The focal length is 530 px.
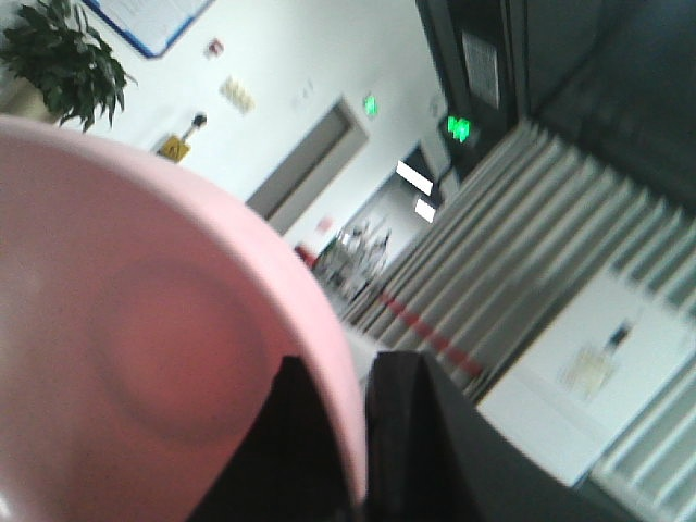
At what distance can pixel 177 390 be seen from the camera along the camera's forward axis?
14.8 cm

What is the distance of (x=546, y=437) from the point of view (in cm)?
259.3

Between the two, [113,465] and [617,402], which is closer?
[113,465]

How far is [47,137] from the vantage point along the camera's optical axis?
0.089m

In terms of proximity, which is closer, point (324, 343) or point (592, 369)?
point (324, 343)

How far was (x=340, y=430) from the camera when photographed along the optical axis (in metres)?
0.082

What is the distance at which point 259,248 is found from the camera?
0.313 ft

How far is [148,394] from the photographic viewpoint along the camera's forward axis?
0.485 ft

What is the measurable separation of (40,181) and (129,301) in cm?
4.3

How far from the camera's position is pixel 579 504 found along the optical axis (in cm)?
6.9

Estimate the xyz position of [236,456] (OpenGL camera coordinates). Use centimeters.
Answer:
(-1.7, -3.0, -7.7)

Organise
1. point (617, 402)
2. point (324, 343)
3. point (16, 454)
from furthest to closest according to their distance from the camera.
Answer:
point (617, 402)
point (16, 454)
point (324, 343)

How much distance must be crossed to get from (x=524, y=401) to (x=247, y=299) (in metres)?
2.788

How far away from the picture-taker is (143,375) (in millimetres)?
148

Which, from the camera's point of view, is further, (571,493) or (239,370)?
(239,370)

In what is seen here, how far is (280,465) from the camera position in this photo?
76mm

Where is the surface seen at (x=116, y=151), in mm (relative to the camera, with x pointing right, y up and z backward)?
(-41, 17, -92)

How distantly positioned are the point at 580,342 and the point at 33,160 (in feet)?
9.389

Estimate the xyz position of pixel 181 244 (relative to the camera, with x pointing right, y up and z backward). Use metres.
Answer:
(-0.043, 0.001, -0.135)

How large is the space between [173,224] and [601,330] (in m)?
2.846

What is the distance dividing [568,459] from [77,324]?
9.183 feet

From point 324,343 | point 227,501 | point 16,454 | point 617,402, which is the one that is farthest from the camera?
point 617,402
